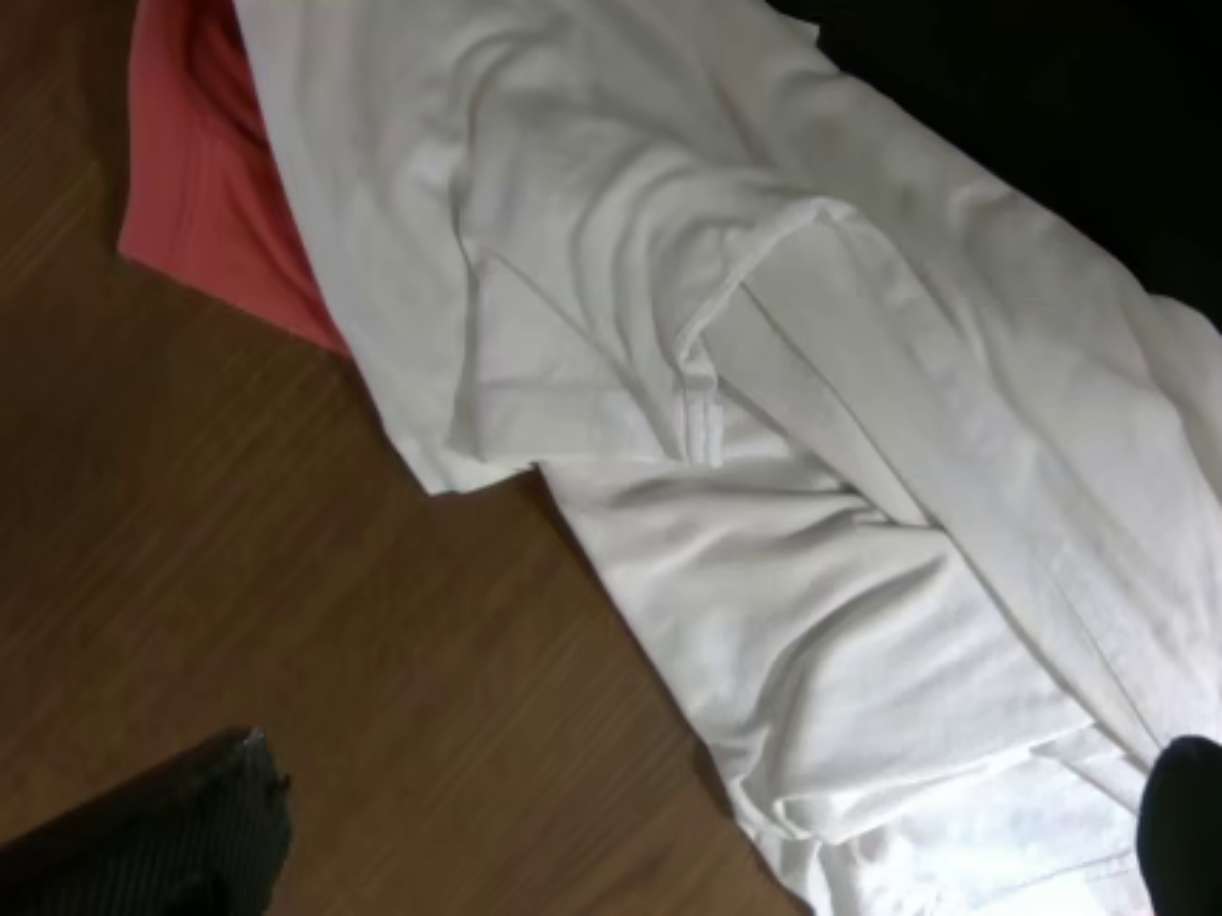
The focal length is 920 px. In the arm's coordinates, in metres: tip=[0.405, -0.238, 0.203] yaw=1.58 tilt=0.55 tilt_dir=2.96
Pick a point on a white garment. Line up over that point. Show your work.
White garment: pixel (993, 548)
Spot straight below the gripper: (640, 621)
Offset right in the image: about 0.105 m
Offset up in the image: about 0.023 m
Image right, in the arm's axes = (cos(yaw), sin(yaw)) = (cos(1.58), sin(1.58)) = (-0.009, 1.000)
Image up, in the arm's axes = (-sin(yaw), cos(yaw)) = (-1.000, -0.009)
Move = offset right * image right + offset up * image up = 0.105 * (-0.009, 1.000) + 0.023 * (-1.000, -0.009) = (-0.024, 0.105) m
New position = tip + move = (0.405, -0.238) + (-0.024, 0.105) = (0.381, -0.133) m
Distance to move = sqrt((-0.024)^2 + 0.105^2) = 0.108 m
Already lined up (within 0.02 m)? 0.108 >= 0.02, so no
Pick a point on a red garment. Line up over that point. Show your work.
Red garment: pixel (205, 231)
Spot straight below the gripper: (640, 621)
Offset right in the image: about -0.139 m
Offset up in the image: about 0.121 m
Image right, in the arm's axes = (cos(yaw), sin(yaw)) = (cos(1.58), sin(1.58)) = (-0.009, 1.000)
Image up, in the arm's axes = (-sin(yaw), cos(yaw)) = (-1.000, -0.009)
Move = offset right * image right + offset up * image up = -0.139 * (-0.009, 1.000) + 0.121 * (-1.000, -0.009) = (-0.120, -0.140) m
New position = tip + move = (0.405, -0.238) + (-0.120, -0.140) = (0.285, -0.378) m
Distance to move = sqrt((-0.120)^2 + (-0.140)^2) = 0.184 m
Already lined up (within 0.02 m)? 0.184 >= 0.02, so no
